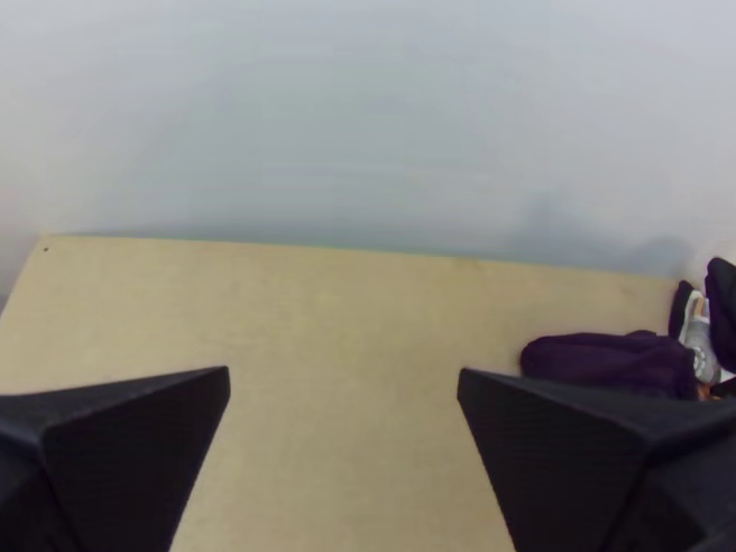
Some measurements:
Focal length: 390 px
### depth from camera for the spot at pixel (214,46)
29.5 centimetres

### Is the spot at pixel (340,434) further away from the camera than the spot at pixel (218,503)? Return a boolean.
True

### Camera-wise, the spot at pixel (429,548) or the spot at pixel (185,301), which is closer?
The spot at pixel (429,548)

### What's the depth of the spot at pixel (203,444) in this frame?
8.6 centimetres

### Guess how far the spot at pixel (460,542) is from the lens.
27.7 centimetres

